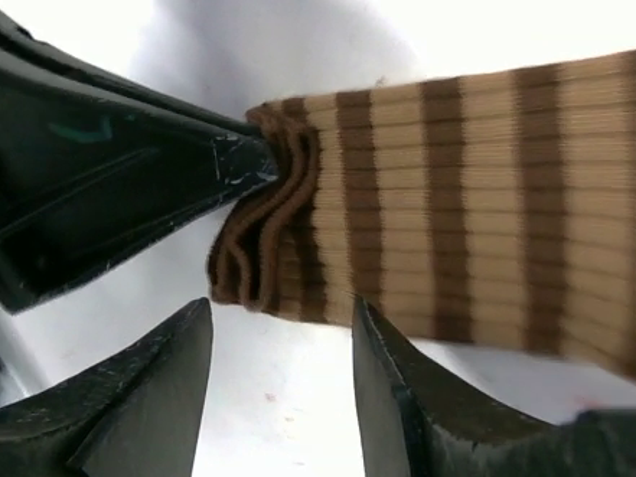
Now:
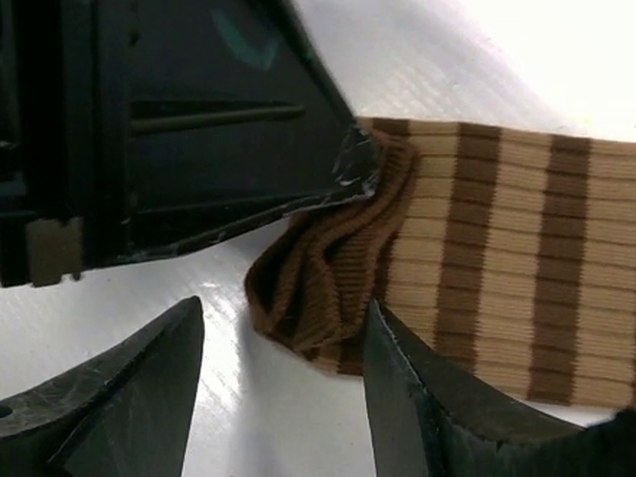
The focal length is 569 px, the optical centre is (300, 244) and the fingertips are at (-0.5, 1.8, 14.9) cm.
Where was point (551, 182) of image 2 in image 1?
[429, 133]
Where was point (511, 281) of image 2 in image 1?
[406, 238]
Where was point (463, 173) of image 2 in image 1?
[349, 143]
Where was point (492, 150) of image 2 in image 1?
[366, 116]
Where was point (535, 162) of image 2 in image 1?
[409, 117]
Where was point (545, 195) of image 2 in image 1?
[425, 149]
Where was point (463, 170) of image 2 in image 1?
[348, 140]
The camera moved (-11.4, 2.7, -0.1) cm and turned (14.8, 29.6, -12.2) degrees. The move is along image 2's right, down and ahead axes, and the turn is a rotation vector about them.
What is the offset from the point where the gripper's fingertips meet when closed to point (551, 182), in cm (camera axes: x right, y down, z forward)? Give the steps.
In image 1: (429, 133)
Lens distortion: small
Corrected for the turn = (429, 133) rotated by (-14.8, -29.6, 12.2) degrees = (134, 281)
Shift in x = 134 - 551 = -417 px
Pixels from centre = 134 - 300 = -166 px
Depth = (focal length * move right - pixels from centre * move ahead) / shift = (569 * (-11.4) - (-166) * (-0.1)) / (-417) = (-6486.6 - 16.6) / (-417) = -6503.2 / (-417) = 15.6 cm
Right of the camera = (x - centre x) * depth / focal length = (551 - 300) * 15.6 / 569 = 6.9 cm
Down from the camera = (y - centre y) * depth / focal length = (182 - 244) * 15.6 / 569 = -1.7 cm
From the fingertips = (right, down, depth) - fingertips = (6.9, -1.7, 15.6) - (-0.5, 1.8, 14.9) = (7.4, -3.5, 0.7) cm
If I closed now, would that point be between the fingertips? no
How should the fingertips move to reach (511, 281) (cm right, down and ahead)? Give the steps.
In image 1: (406, 238)
Lens distortion: small
Corrected for the turn = (406, 238) rotated by (-14.8, -29.6, 12.2) degrees = (84, 384)
Shift in x = 84 - 511 = -427 px
Pixels from centre = 84 - 300 = -216 px
Depth = (focal length * move right - pixels from centre * move ahead) / shift = (569 * (-11.4) - (-216) * (-0.1)) / (-427) = (-6486.6 - 21.6) / (-427) = -6508.2 / (-427) = 15.2 cm
Right of the camera = (x - centre x) * depth / focal length = (511 - 300) * 15.2 / 569 = 5.6 cm
Down from the camera = (y - centre y) * depth / focal length = (281 - 244) * 15.2 / 569 = 1.0 cm
From the fingertips = (right, down, depth) - fingertips = (5.6, 1.0, 15.2) - (-0.5, 1.8, 14.9) = (6.1, -0.8, 0.3) cm
If I closed now, would that point be between the fingertips? no
